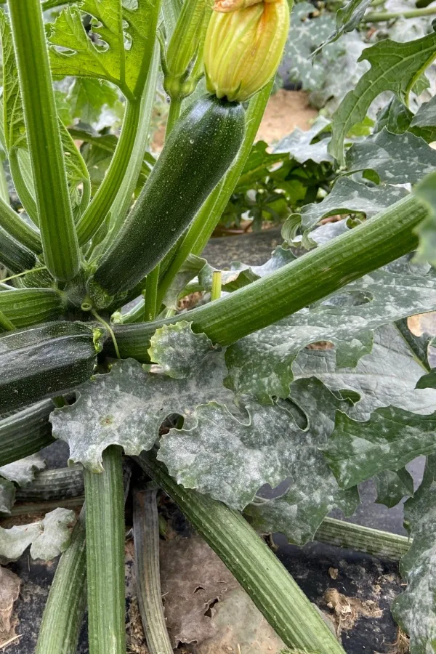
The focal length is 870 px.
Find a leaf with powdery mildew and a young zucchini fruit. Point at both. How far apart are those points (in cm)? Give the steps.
Leaf with powdery mildew: at (262, 455), depth ≈ 60.3 cm
Young zucchini fruit: at (171, 192), depth ≈ 56.4 cm
Gap across the image ≈ 18.7 cm
Depth gap = 60.3 - 56.4 = 3.9 cm
Distance = sqrt(gap across the image^2 + depth gap^2) = sqrt(18.7^2 + 3.9^2) = 19.1 cm
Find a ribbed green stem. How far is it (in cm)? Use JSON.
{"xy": [293, 282], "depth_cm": 55.6}
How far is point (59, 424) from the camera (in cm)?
60.7
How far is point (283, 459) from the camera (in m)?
0.61
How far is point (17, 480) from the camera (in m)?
0.70
